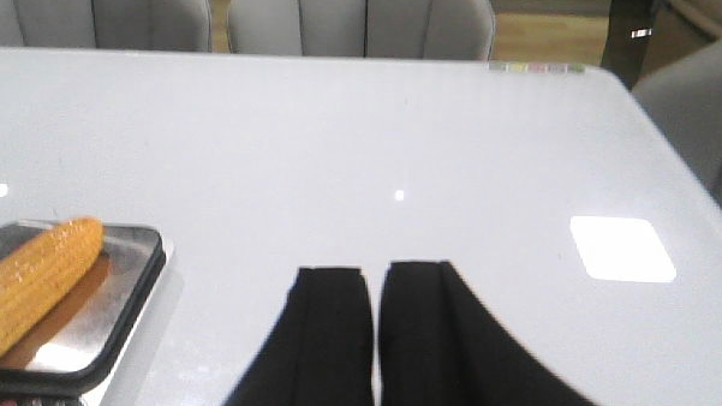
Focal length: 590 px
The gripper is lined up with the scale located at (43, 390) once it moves 20.0 centimeters to the left and 19.9 centimeters down.
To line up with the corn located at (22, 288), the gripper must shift left.
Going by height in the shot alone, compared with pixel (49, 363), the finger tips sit higher.
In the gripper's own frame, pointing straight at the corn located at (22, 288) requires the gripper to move down.
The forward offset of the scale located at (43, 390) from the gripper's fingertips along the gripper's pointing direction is 19.1 centimeters.
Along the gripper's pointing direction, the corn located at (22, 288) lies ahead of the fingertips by 22.0 centimeters.
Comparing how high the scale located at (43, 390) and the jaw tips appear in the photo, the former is lower.
